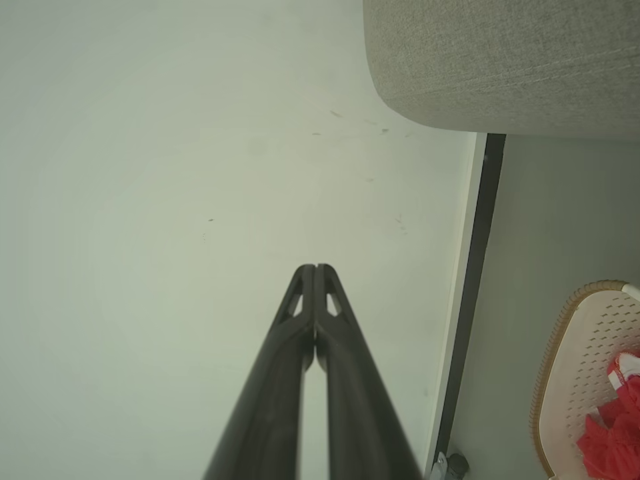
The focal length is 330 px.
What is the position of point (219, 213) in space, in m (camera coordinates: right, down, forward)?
(-0.199, -0.053, 0.656)

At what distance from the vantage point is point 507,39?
192mm

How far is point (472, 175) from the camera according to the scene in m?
0.676

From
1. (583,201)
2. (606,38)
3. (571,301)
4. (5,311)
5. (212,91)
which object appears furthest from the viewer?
(5,311)

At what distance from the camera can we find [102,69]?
1.798ft

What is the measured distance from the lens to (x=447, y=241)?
0.734 meters

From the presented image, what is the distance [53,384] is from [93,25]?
76.1 centimetres

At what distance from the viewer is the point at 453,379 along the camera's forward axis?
883 millimetres

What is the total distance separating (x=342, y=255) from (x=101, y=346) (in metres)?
0.582

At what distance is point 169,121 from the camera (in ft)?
1.930

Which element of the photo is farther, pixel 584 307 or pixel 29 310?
pixel 29 310

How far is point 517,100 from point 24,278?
0.855m

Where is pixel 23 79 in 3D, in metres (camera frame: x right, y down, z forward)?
(-0.479, -0.259, 0.532)

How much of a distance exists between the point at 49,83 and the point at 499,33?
661 millimetres

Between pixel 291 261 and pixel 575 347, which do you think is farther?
pixel 291 261

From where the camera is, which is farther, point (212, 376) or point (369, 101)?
point (212, 376)

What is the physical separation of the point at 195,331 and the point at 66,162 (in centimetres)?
41.4

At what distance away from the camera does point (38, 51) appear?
523 mm

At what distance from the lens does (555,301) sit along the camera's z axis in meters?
0.561

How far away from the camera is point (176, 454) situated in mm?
881

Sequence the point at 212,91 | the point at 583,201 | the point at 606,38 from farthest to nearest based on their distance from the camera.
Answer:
the point at 212,91
the point at 583,201
the point at 606,38

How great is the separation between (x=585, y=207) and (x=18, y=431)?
1.331 metres

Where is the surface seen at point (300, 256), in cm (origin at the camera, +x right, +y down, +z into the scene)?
(-4.3, 3.5, 70.5)
